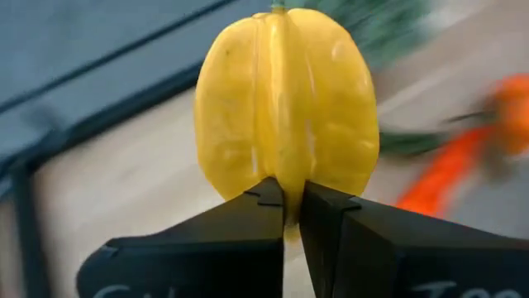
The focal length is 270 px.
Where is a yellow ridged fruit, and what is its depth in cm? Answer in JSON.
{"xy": [287, 127], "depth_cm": 9.2}
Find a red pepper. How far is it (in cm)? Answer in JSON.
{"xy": [423, 199], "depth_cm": 23.0}
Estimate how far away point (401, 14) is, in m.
0.241
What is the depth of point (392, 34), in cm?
24.3
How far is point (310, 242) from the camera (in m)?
0.086
